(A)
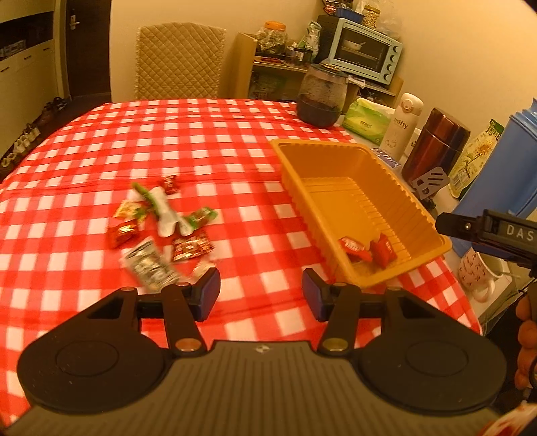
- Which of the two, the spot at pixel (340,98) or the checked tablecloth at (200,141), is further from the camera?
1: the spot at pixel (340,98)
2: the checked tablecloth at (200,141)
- 1
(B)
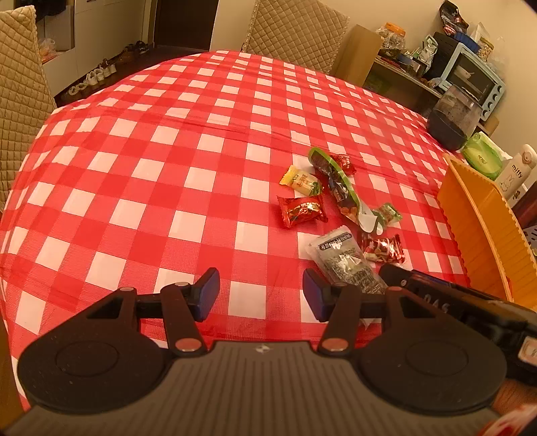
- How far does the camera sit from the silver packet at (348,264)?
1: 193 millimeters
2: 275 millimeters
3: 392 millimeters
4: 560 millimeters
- 1
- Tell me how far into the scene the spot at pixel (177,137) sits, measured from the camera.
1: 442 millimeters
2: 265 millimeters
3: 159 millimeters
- 2
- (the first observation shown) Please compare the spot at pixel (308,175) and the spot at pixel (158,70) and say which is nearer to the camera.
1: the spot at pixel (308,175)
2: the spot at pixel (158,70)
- 1
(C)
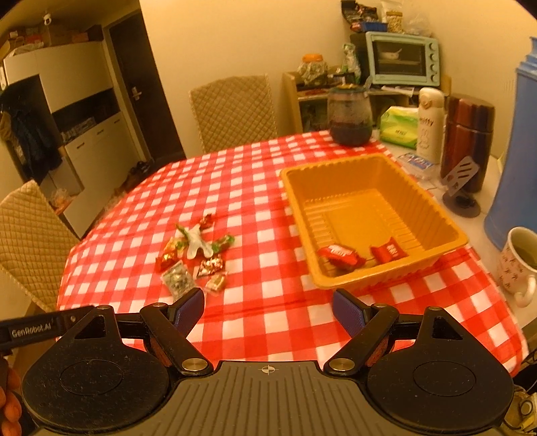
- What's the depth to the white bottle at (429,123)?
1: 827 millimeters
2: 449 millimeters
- 2
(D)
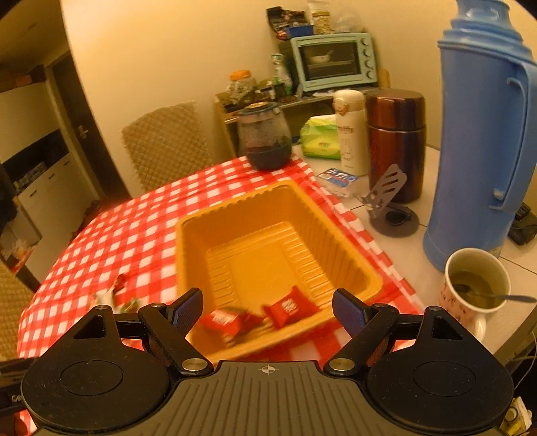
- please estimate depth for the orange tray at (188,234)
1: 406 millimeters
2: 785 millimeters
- 1
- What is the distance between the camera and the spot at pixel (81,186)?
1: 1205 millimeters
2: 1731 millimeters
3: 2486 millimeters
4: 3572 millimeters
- 3
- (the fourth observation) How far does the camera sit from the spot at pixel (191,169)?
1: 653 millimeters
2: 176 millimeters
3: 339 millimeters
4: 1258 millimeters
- 4
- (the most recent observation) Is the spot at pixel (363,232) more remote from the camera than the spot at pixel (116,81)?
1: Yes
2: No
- 2
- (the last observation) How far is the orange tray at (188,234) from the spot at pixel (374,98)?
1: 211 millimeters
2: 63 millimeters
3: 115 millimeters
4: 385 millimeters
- 4
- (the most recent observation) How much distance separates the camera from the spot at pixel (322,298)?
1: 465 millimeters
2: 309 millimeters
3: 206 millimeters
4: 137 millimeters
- 2
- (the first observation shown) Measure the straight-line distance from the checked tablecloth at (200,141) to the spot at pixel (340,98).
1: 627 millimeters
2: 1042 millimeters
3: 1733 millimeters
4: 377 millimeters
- 4
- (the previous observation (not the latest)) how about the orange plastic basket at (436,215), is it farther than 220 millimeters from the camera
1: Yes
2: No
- 1
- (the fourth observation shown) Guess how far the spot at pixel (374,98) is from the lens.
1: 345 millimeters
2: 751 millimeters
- 1
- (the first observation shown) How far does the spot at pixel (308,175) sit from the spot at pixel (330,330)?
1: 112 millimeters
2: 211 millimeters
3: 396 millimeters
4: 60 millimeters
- 3
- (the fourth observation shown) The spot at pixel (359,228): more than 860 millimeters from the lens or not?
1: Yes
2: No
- 2
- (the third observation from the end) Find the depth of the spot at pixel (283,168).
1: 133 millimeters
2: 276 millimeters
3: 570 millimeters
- 2
